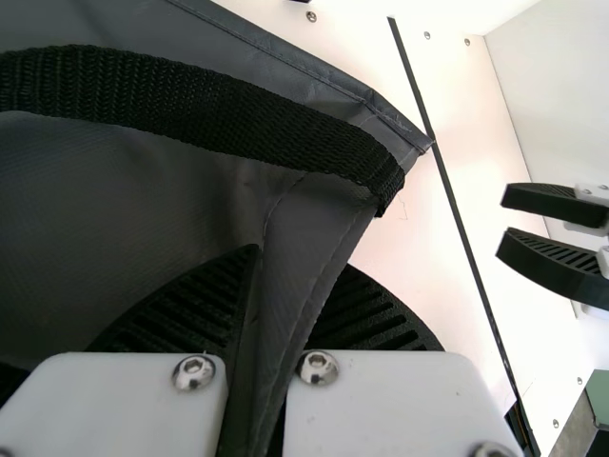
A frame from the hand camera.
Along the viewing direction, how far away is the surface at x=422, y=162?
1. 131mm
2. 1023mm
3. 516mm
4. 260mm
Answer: 3
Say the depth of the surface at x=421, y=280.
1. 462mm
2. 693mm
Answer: 1
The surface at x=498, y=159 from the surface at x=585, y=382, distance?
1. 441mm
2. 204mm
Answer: 1
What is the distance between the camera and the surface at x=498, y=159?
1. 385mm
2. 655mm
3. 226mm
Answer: 2
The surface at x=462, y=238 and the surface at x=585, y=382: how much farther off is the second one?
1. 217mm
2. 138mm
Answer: 2
